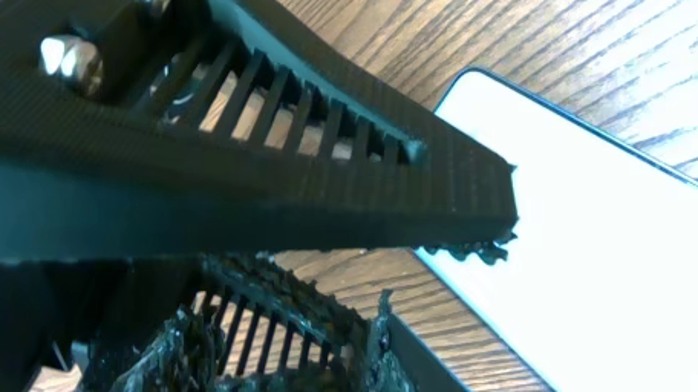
Query: How far sideways must you move the gripper to be aligned with the phone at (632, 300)? Use inches. A rough figure will do. Spell it out.
Result: Four inches to the right
Query: Find the distance between the phone and the camera. Use inches. A rough figure will do. Spell it out.
Result: Six inches
